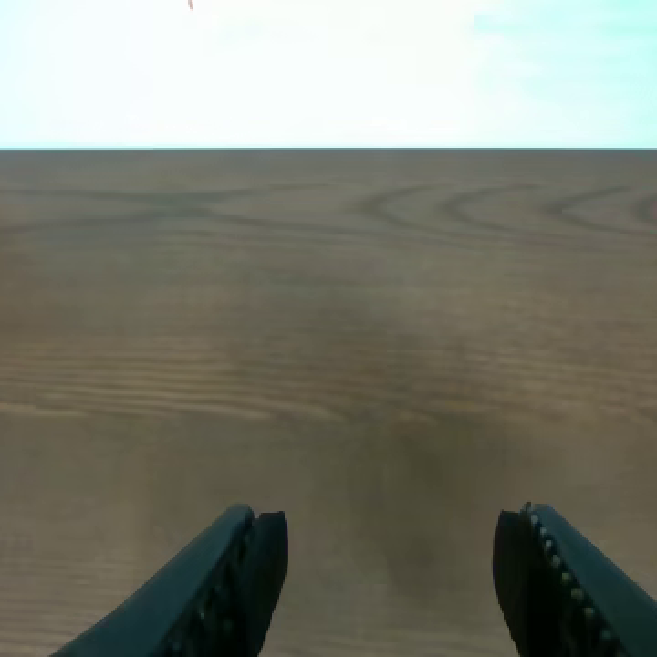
What advance is still needed to bring the fingertips level with the wooden side board located at 384,344?
Around 40.1 centimetres.
sideways offset the wooden side board located at 384,344 vs gripper
Left 0.7 centimetres.
